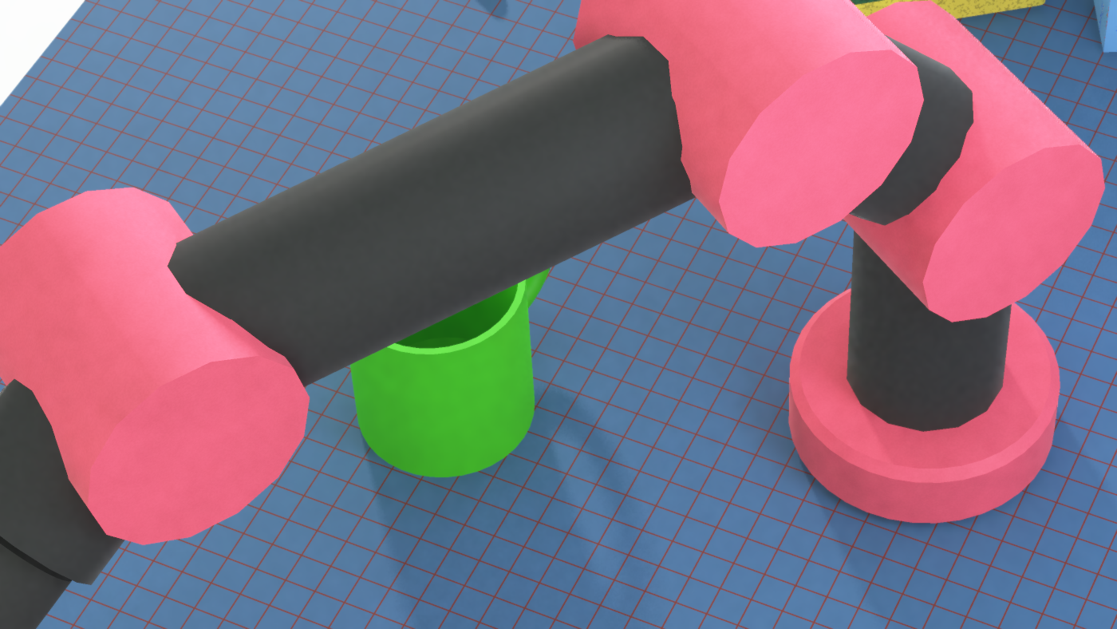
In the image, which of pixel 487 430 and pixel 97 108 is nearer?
pixel 487 430

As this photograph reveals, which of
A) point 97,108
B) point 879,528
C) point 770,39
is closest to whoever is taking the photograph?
point 770,39

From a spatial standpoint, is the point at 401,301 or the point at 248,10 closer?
the point at 401,301

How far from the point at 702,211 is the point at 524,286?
155mm

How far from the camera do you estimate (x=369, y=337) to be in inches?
41.78

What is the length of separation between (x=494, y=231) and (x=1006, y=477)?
12.05 inches

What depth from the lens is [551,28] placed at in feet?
4.81

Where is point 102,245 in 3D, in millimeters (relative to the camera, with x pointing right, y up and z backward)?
(-153, 23, -1059)

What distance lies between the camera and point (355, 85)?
1448 millimetres

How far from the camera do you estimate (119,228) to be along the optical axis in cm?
106.5

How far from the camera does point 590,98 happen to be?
3.451ft

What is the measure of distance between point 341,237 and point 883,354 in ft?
0.91

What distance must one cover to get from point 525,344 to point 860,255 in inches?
5.88

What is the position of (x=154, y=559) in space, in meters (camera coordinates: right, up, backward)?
(-0.164, -0.099, -1.280)

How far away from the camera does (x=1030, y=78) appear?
4.706ft

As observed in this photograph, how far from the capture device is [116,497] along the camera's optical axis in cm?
104.4

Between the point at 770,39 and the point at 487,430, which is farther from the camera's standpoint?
the point at 487,430

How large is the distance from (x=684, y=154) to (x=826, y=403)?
246 millimetres

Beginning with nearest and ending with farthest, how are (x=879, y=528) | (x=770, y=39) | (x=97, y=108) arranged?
(x=770, y=39) → (x=879, y=528) → (x=97, y=108)

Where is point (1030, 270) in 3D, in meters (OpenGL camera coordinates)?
(0.178, 0.016, -1.185)

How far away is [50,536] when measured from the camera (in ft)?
3.44

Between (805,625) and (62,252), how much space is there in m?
0.35

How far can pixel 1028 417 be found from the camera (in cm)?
126.5
